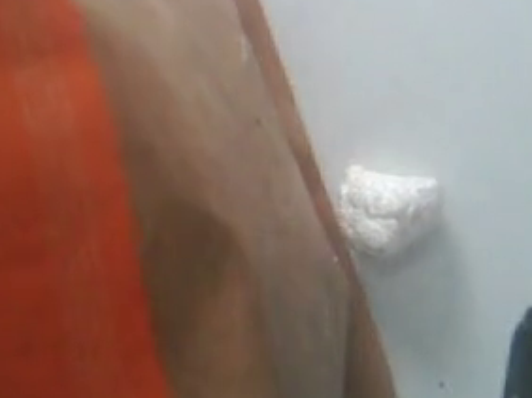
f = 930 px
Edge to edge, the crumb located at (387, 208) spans 0.7 inches.
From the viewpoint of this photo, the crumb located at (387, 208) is 7.0 inches away.
